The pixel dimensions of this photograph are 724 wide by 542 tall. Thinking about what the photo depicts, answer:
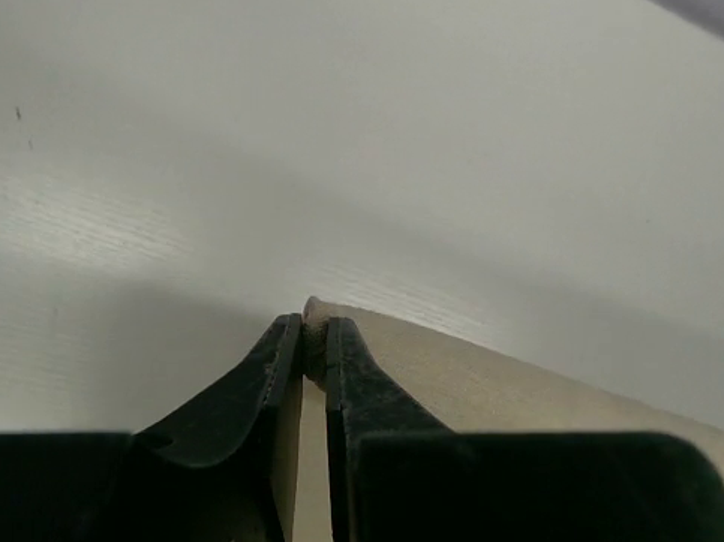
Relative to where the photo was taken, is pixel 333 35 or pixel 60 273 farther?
pixel 333 35

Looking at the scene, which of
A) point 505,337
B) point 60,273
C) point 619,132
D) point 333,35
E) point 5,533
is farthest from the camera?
point 619,132

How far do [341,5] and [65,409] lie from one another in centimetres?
33.9

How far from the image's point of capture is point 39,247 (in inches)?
14.10

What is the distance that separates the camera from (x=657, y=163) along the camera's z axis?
0.528 metres

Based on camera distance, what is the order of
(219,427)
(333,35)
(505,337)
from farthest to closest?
(505,337)
(333,35)
(219,427)

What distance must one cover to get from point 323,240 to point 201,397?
1.093 feet

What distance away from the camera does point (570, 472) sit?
0.108 feet

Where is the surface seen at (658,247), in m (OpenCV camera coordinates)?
(0.263, -0.021, 0.527)

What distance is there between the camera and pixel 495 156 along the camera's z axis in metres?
0.471

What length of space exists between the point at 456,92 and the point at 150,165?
0.238 metres

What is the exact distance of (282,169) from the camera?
1.350ft

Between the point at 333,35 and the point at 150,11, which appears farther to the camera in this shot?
the point at 333,35

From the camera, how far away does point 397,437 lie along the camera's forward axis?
0.112 feet

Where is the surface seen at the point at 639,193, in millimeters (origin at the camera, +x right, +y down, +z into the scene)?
(243, -68, 521)

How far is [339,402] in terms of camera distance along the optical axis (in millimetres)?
89

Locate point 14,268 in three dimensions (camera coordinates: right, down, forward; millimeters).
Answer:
(-216, -1, 353)

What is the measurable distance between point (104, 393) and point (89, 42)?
228mm

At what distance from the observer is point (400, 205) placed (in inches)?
17.41

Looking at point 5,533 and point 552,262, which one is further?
point 552,262

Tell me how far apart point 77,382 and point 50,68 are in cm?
20.1

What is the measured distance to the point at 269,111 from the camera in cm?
40.9

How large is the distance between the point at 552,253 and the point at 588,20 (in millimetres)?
205
